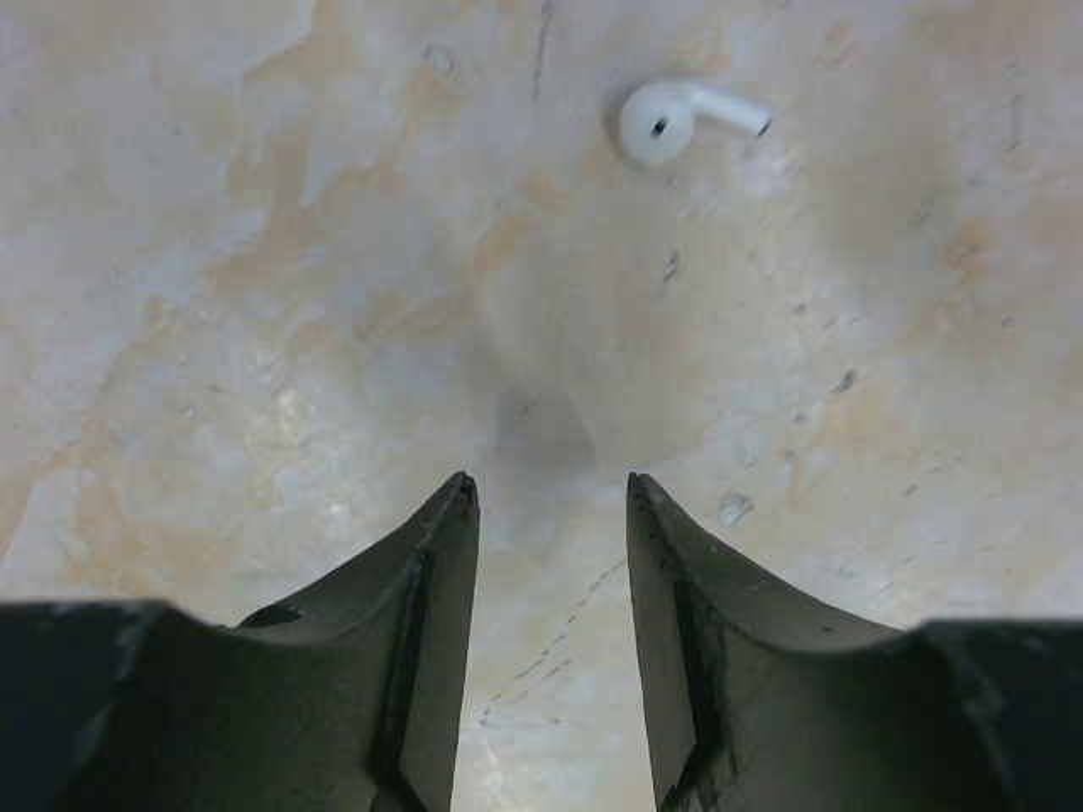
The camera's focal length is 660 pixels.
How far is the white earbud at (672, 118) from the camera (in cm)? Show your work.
Actual size ~ 2.8 cm
Opposite edges: (620, 133), (744, 98)
Apparent size = sqrt((744 - 620)**2 + (133 - 98)**2) = 129 px
Depth = focal length * actual size / apparent size = 660 * 2.8 / 129 = 14.3 cm
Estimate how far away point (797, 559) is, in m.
0.181
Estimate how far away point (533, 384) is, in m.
0.163
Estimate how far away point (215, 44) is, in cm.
13.8
